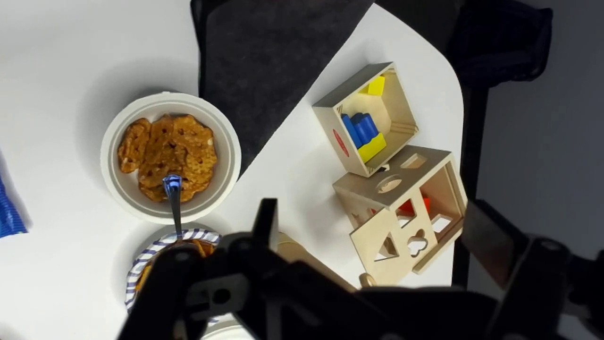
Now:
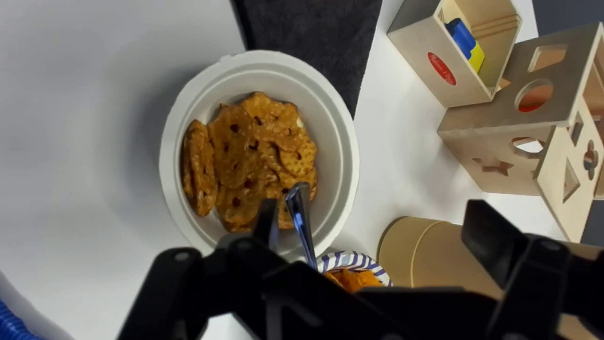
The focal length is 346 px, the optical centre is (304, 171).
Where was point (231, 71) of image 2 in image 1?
[167, 100]
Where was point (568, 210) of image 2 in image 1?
[379, 269]
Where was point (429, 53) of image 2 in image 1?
[333, 129]
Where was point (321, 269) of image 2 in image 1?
[188, 236]
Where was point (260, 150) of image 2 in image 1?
[176, 149]
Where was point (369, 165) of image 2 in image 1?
[264, 187]
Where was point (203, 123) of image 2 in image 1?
[149, 121]
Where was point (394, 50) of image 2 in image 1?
[315, 118]
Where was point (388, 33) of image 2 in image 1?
[313, 106]
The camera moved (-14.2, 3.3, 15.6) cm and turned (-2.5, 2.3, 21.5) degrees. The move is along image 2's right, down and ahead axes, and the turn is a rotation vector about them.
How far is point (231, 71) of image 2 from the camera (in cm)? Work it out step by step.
In image 1: (167, 100)
Lens distortion: small
Without the rotation = (167, 100) rotated by (2.5, -2.3, -21.5) degrees = (130, 142)
Disparity in x = 130 - 231 = -101 px
Pixels from centre = 130 - 304 = -174 px
Depth = (focal length * move right - pixels from centre * move ahead) / disparity = (346 * (-14.2) - (-174) * 15.6) / (-101) = (-4913.2 - (-2714.4)) / (-101) = -2198.8 / (-101) = 21.8 cm
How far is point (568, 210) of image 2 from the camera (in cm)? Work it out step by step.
In image 1: (379, 269)
Lens distortion: small
Without the rotation = (379, 269) rotated by (2.5, -2.3, -21.5) degrees = (392, 221)
Disparity in x = 392 - 568 = -176 px
Pixels from centre = 392 - 304 = 88 px
Depth = (focal length * move right - pixels from centre * move ahead) / disparity = (346 * (-14.2) - 88 * 15.6) / (-176) = (-4913.2 - 1372.8) / (-176) = -6286 / (-176) = 35.7 cm
